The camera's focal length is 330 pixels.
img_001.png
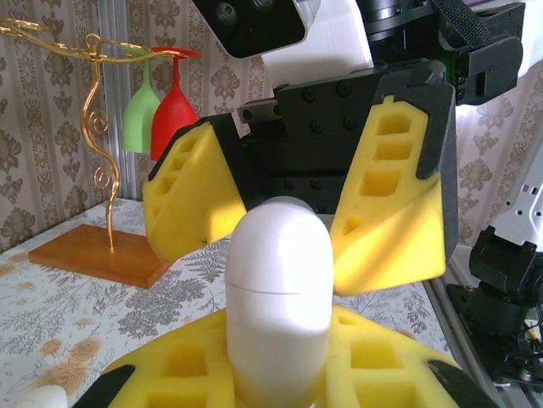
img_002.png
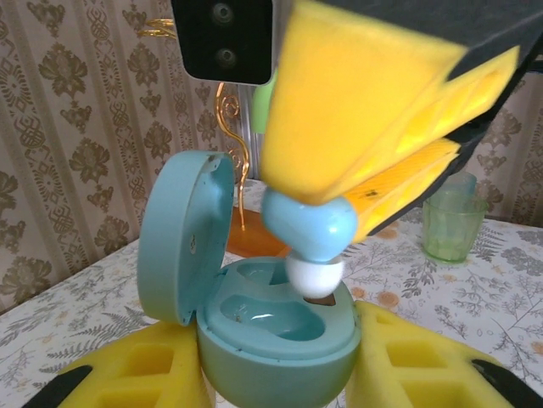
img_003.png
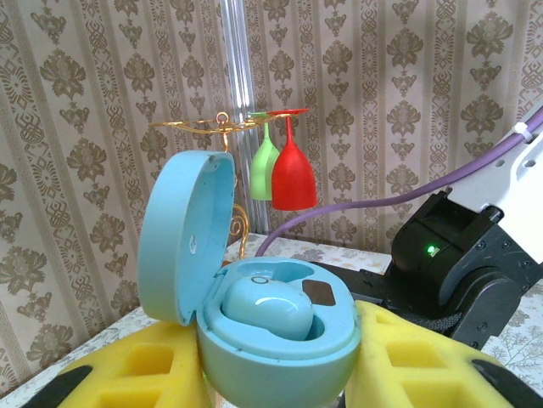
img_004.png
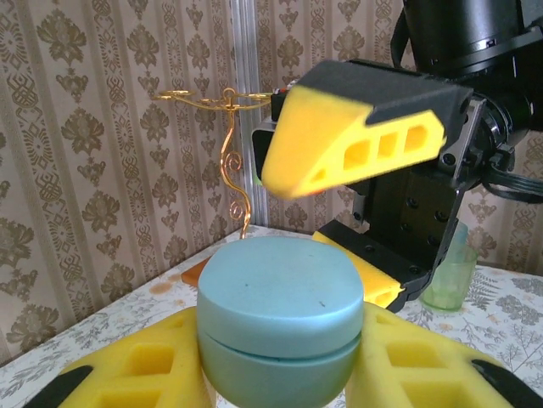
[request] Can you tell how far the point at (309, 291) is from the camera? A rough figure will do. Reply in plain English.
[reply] 70 mm or so.
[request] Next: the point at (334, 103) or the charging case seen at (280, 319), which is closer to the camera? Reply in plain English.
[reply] That's the charging case seen at (280, 319).
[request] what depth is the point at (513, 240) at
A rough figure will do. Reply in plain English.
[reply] Somewhere near 639 mm.
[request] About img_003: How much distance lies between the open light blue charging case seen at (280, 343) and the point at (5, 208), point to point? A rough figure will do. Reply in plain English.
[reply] Roughly 558 mm.
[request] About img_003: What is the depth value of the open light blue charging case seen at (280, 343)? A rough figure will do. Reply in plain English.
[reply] It's about 65 mm away.
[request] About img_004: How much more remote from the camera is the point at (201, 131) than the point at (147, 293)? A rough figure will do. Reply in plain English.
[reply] About 143 mm.
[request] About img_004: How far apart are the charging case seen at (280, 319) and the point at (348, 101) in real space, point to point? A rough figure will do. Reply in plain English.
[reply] Somewhere around 71 mm.
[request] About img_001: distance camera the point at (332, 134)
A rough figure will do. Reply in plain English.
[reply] Depth: 151 mm.
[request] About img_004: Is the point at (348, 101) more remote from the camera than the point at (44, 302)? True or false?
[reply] False.
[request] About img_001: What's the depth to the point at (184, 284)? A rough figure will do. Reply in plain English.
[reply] 512 mm from the camera.
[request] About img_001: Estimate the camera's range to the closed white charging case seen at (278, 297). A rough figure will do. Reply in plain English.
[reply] Around 57 mm.
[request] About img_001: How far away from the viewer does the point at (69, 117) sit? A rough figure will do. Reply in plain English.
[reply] Approximately 670 mm.
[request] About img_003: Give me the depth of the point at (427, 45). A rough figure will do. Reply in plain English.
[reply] Estimated at 631 mm.
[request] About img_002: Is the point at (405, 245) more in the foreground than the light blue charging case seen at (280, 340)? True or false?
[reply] False.
